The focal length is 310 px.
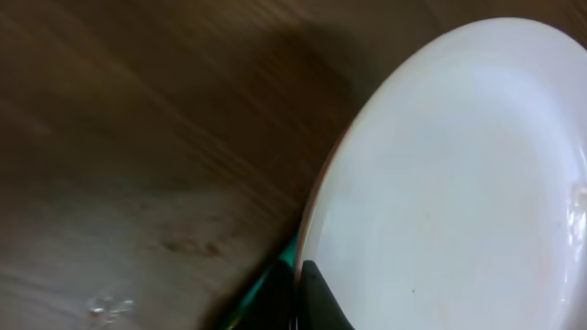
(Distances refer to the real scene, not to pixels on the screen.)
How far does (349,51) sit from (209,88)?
0.122 meters

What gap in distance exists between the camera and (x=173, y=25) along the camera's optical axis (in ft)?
0.738

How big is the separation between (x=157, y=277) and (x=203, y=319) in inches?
2.24

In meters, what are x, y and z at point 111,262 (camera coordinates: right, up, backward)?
(-0.142, -0.076, -0.240)

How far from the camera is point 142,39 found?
0.725ft

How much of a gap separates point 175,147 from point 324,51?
0.145m

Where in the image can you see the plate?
(465,183)

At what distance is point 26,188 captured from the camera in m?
0.214

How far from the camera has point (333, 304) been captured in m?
0.066

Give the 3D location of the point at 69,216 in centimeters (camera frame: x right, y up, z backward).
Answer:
(-16.5, -3.8, -22.5)

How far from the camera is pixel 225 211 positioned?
0.849 ft

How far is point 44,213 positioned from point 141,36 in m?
0.144

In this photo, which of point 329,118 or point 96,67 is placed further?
point 329,118

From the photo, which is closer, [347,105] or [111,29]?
[111,29]

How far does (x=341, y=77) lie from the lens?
269 millimetres

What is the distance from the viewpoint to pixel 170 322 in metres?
0.260

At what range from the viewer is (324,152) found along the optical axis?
0.276 meters
